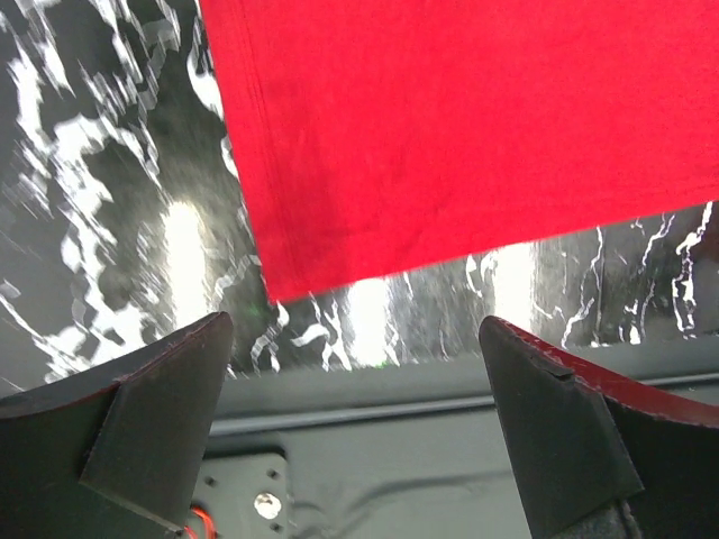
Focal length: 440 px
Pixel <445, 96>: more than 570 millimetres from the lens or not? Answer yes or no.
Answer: No.
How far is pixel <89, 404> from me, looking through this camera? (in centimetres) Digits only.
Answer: 7.3
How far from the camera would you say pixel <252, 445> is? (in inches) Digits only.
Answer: 11.4
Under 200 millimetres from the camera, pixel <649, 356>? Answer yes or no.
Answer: No.
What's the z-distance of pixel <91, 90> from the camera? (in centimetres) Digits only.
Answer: 24.4
